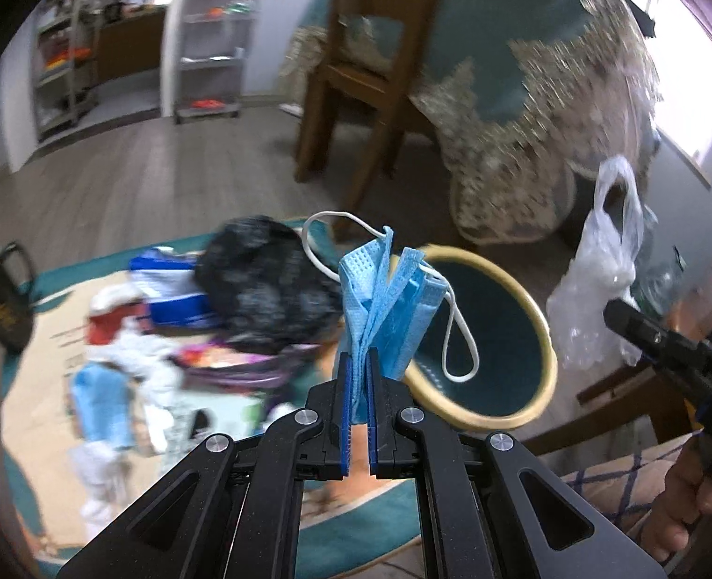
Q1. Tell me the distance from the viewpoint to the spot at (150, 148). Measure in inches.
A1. 34.4in

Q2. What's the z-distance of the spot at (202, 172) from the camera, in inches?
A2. 32.4in

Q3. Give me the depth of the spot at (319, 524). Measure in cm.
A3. 18.0cm

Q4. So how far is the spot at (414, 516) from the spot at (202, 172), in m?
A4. 1.041m

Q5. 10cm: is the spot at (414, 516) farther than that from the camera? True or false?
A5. true

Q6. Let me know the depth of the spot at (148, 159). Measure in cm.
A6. 82.2cm

